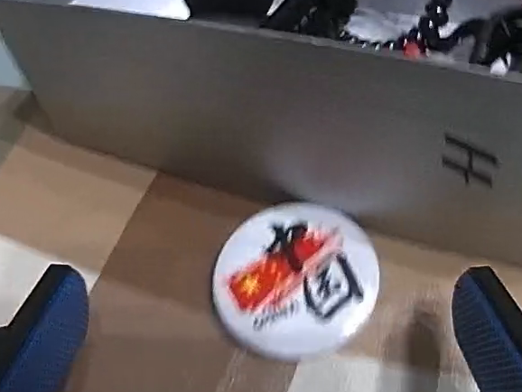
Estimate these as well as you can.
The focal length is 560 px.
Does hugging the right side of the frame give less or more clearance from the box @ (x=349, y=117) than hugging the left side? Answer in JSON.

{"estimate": "less"}

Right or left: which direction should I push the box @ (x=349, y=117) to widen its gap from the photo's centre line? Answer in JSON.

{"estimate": "right"}

